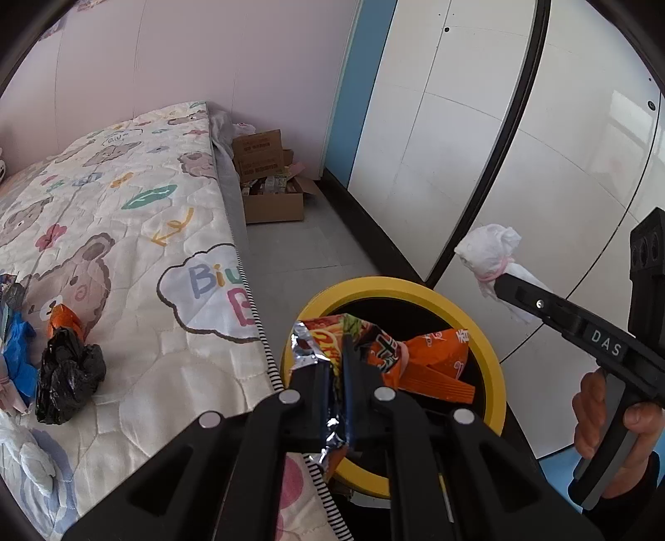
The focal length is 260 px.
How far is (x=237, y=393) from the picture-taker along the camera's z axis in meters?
0.178

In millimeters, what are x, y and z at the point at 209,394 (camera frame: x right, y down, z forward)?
(-97, 87, 170)

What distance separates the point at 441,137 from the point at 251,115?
1.075 m

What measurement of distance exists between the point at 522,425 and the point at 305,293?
964mm

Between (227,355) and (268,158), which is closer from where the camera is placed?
(227,355)

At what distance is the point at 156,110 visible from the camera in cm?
89.5

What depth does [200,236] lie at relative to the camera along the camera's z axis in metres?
0.294

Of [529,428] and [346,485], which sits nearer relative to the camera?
[346,485]

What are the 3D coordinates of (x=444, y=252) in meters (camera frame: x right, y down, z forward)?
(0.383, -0.103, 0.811)

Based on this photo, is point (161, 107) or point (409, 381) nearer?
point (409, 381)

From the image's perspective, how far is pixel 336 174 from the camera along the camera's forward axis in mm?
1463

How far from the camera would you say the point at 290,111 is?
125.5 cm

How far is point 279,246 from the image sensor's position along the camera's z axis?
4.037ft

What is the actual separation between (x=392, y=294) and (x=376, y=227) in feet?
2.865

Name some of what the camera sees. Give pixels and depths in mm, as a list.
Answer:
- bed (137, 224): 288 mm
- yellow-rimmed bin (479, 343): 305 mm
- orange snack wrapper (387, 353): 138 mm

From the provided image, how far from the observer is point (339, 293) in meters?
0.310

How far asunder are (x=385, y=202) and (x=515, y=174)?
0.620m

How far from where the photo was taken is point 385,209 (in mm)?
1075
